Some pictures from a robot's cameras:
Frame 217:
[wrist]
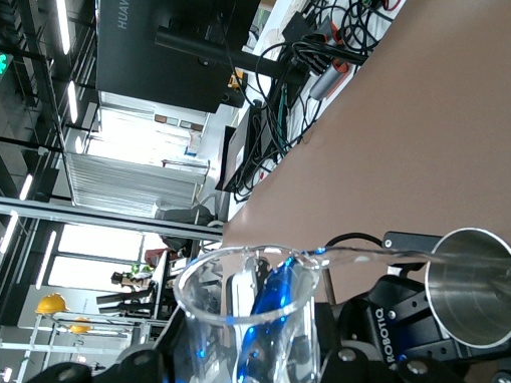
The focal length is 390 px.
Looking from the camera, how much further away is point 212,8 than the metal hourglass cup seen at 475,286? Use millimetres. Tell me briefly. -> 650 mm.
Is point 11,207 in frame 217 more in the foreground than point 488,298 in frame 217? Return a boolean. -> false
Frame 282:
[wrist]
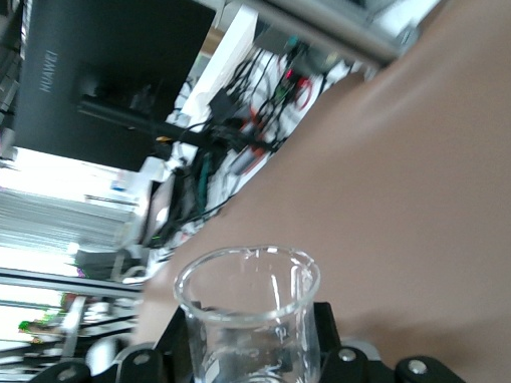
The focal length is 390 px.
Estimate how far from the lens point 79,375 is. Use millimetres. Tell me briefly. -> Estimated at 110 mm.
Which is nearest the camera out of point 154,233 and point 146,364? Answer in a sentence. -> The nearer one is point 146,364.
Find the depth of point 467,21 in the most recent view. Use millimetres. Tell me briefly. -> Roughly 350 mm.
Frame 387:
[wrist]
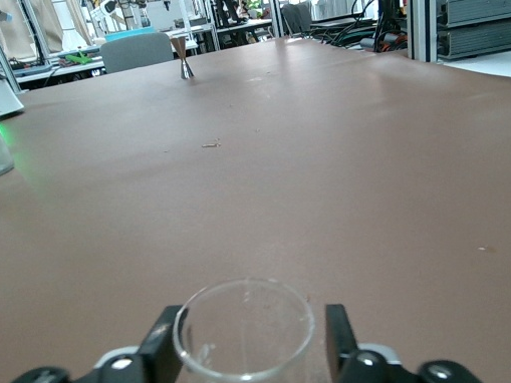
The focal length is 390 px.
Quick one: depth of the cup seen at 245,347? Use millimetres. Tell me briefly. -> 169 mm, roughly.
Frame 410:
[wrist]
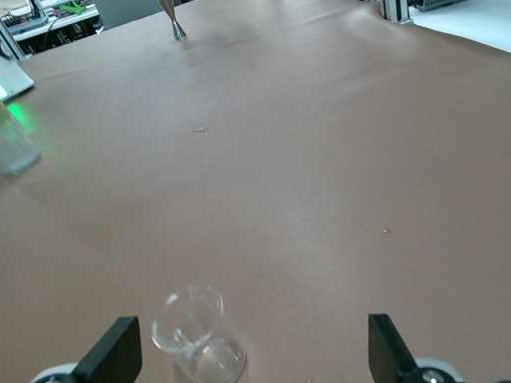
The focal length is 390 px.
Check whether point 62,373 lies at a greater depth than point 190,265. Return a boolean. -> false
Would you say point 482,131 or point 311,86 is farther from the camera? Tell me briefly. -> Probably point 311,86.
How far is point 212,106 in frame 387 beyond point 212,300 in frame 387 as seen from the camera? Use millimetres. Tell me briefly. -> 589 mm behind.
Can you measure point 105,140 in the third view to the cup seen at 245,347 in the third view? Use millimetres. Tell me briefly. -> About 581 mm, straight-line.
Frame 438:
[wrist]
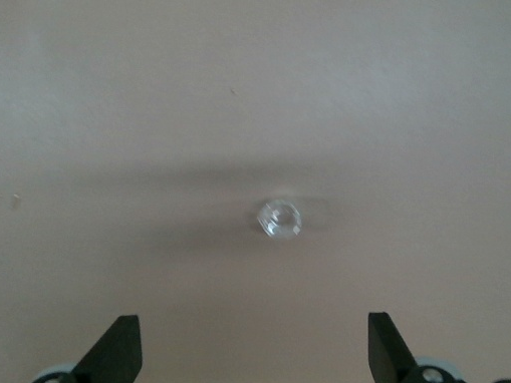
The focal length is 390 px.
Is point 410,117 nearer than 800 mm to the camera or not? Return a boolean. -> true
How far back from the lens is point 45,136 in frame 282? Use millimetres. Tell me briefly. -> 972 mm.
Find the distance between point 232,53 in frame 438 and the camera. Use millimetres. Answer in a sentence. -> It's roughly 529 mm from the lens.
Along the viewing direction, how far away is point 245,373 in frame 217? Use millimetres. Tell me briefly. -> Roughly 134 mm.
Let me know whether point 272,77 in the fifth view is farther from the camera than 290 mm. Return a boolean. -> true
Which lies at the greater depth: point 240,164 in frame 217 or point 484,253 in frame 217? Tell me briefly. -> Farther: point 240,164 in frame 217
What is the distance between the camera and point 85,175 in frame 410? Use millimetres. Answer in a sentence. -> I'd estimate 614 mm.
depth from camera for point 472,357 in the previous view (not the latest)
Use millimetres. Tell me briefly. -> 243 mm, roughly.
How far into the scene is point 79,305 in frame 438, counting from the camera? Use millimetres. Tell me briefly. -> About 626 mm from the camera.
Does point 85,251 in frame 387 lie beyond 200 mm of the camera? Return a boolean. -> true
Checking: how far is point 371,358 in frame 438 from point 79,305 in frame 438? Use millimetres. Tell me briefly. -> Looks like 584 mm.
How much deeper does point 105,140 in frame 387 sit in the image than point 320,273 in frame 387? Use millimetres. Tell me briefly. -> Roughly 417 mm.
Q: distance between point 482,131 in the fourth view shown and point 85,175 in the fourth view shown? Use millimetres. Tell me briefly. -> Approximately 553 mm.
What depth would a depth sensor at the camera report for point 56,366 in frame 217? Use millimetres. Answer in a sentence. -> It's roughly 114 mm from the lens.
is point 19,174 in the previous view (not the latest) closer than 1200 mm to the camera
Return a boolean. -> true
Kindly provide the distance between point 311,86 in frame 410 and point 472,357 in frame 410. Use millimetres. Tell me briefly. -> 488 mm or so.
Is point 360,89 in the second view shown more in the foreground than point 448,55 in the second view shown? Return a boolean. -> false
